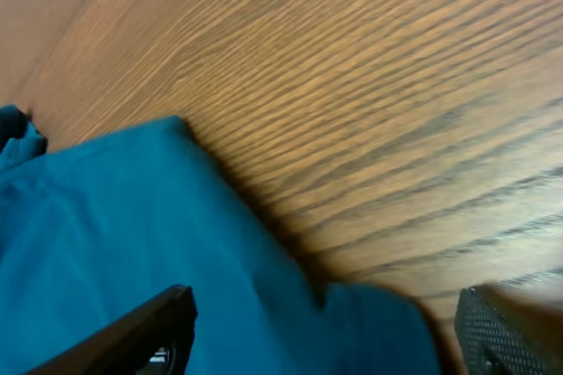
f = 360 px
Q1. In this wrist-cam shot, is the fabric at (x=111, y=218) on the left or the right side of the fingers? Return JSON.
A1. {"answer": "left"}

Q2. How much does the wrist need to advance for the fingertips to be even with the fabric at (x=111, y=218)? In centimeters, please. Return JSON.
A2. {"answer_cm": 13.2}

